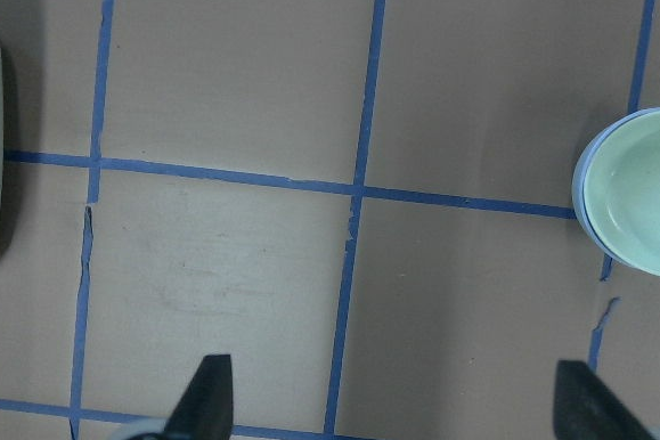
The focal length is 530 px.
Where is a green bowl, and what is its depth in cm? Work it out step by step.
Location: (641, 176)
Edge pixels: (639, 116), (639, 268)
Apparent span = 268 - 116 = 152 px
True span ≈ 12.7 cm
Depth = focal length * true span / apparent span = 530 * 12.7 / 152 = 44.3 cm
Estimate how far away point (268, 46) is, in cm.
48.0
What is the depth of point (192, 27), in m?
0.48
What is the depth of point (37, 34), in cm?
47.9
